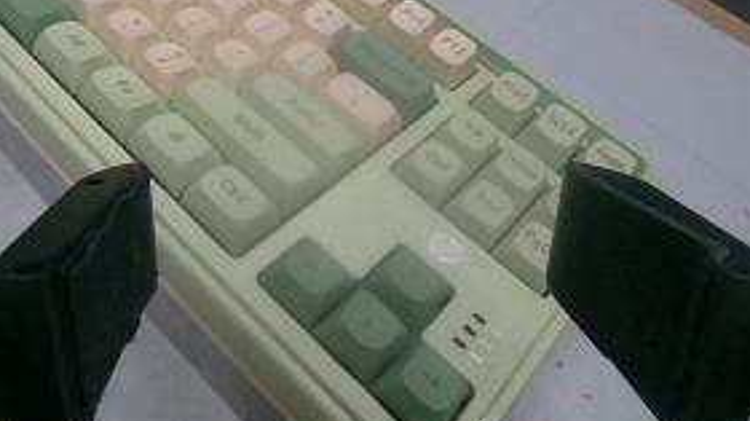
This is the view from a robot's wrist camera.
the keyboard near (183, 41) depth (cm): 19
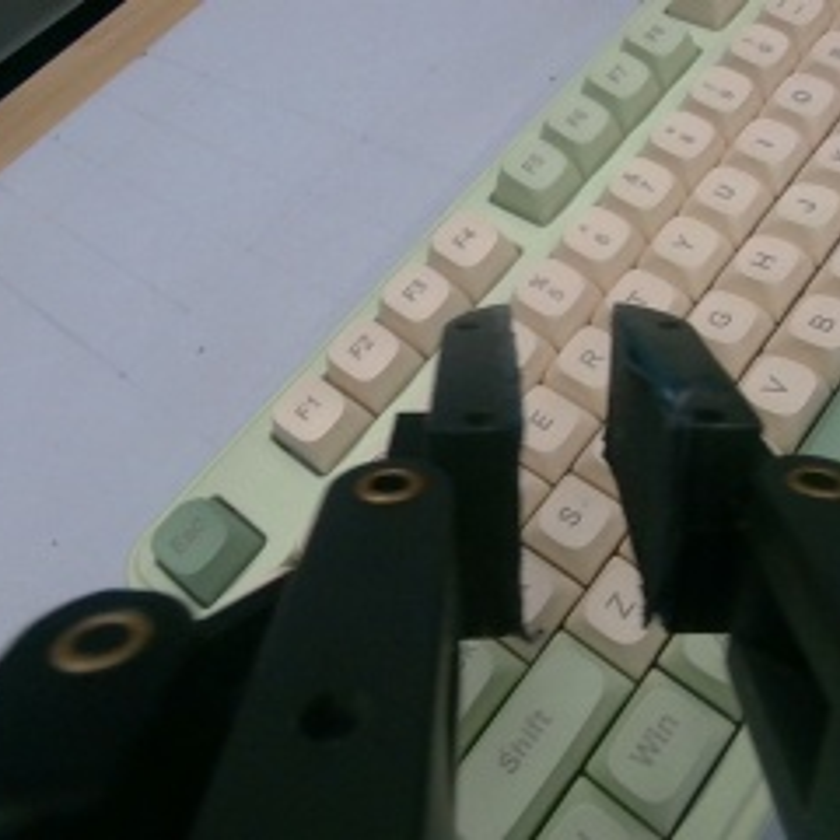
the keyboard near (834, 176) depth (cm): 18
